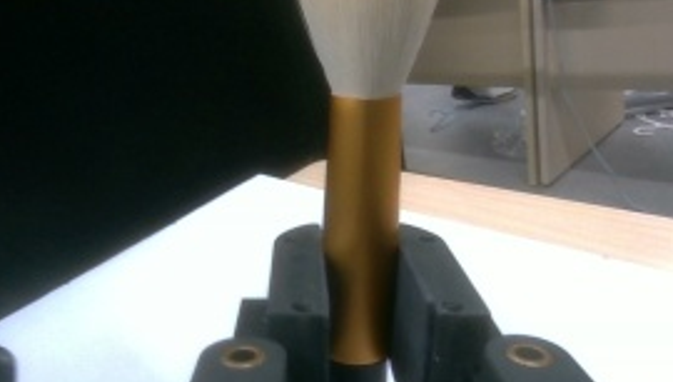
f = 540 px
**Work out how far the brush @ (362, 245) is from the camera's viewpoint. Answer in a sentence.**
It's 0.09 m away.

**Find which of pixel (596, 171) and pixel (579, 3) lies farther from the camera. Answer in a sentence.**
It would be pixel (596, 171).

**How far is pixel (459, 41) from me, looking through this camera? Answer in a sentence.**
Pixel (459, 41) sits about 1.80 m away.

